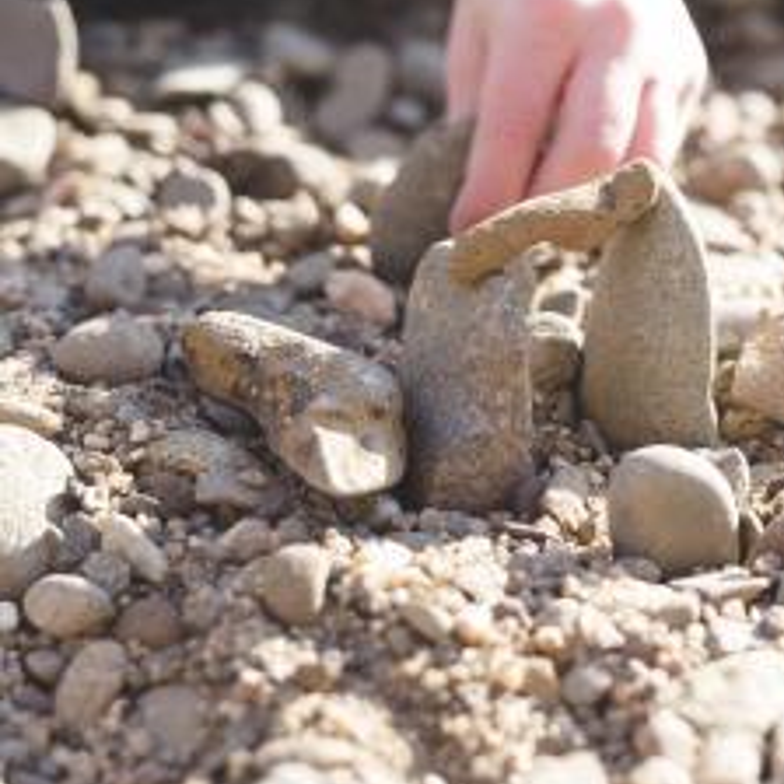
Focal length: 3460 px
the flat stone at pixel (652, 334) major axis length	7 centimeters.
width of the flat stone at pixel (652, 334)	3 centimeters.
